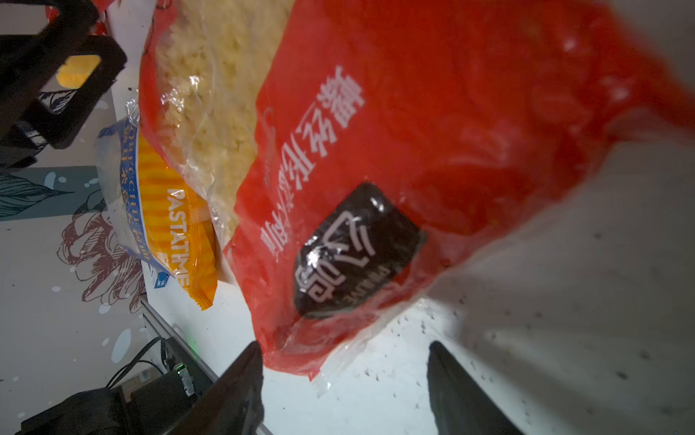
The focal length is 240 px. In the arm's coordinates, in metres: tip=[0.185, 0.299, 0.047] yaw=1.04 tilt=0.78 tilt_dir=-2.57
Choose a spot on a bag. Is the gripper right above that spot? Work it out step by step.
Bag: at (438, 115)
Going straight down, the gripper lands at: (391, 313)
Offset right in the picture ≈ 0.035 m
Offset up in the picture ≈ 0.077 m
Picture right, in the arm's axes = (cos(yaw), sin(yaw)) = (cos(1.04), sin(1.04)) = (0.506, 0.862)
Picture up, in the arm's axes = (-sin(yaw), cos(yaw)) = (-0.862, 0.506)
Move = offset right × picture right + offset up × picture up = 0.035 × (0.506, 0.862) + 0.077 × (-0.862, 0.506) = (-0.049, 0.069) m
Target = tip + move = (0.185, 0.299) + (-0.049, 0.069) = (0.136, 0.368) m
Distance to move = √((-0.049)² + 0.069²) = 0.085 m
Lined up (within 0.02 m)? 0.085 ≥ 0.02, so no
